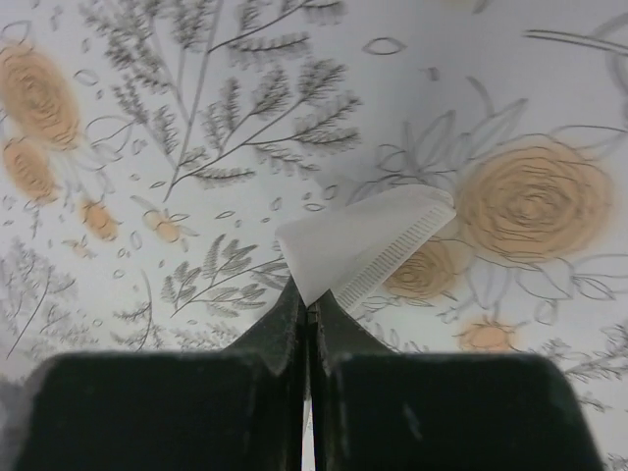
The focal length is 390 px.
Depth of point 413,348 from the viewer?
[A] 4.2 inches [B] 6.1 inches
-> B
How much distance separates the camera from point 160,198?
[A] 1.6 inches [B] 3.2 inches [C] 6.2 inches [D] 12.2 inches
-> C
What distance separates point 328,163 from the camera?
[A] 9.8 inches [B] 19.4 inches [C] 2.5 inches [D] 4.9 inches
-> D
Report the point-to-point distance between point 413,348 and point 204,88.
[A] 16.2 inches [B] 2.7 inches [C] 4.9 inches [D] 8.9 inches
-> C
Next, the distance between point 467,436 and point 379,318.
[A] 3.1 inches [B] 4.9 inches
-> B
